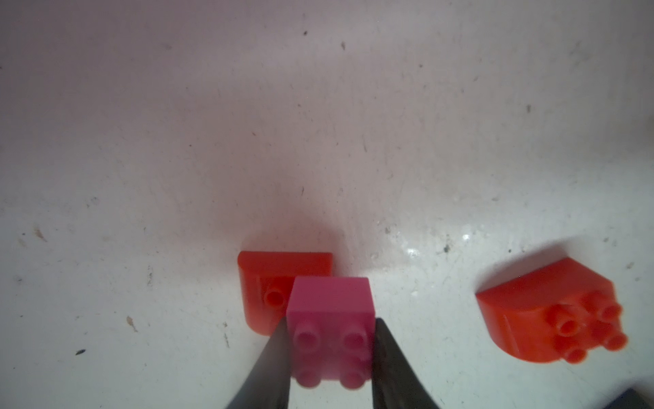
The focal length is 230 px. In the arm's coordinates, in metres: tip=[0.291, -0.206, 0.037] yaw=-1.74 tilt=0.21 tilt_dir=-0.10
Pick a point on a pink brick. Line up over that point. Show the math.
Pink brick: pixel (331, 300)
Going straight down, the gripper lands at: (327, 330)
Error right in the picture ≈ 0.002 m
Error up in the picture ≈ 0.020 m
Picture right, in the arm's axes = (cos(yaw), sin(yaw)) = (cos(-1.74), sin(-1.74)) = (-0.168, -0.986)
Picture up, in the arm's axes = (-sin(yaw), cos(yaw)) = (0.986, -0.168)
Move = error right × picture right + error up × picture up = 0.002 × (-0.168, -0.986) + 0.020 × (0.986, -0.168) = (0.019, -0.005) m
New position = tip + move = (0.291, -0.206) + (0.019, -0.005) = (0.310, -0.211) m
Length of the move = √(0.019² + (-0.005)²) = 0.01965 m
Lined up to begin with (within 0.02 m)? 0.01965 < 0.02, so yes
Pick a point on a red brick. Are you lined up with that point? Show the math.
Red brick: pixel (261, 283)
Going straight down, the gripper lands at: (327, 330)
Error right in the picture ≈ -0.029 m
Error up in the picture ≈ 0.012 m
Picture right, in the arm's axes = (cos(yaw), sin(yaw)) = (cos(-1.74), sin(-1.74)) = (-0.168, -0.986)
Picture up, in the arm's axes = (-sin(yaw), cos(yaw)) = (0.986, -0.168)
Move = error right × picture right + error up × picture up = -0.029 × (-0.168, -0.986) + 0.012 × (0.986, -0.168) = (0.017, 0.027) m
New position = tip + move = (0.291, -0.206) + (0.017, 0.027) = (0.308, -0.179) m
Length of the move = √(0.017² + 0.027²) = 0.032 m
Lined up (within 0.02 m)? 0.032 ≥ 0.02, so no
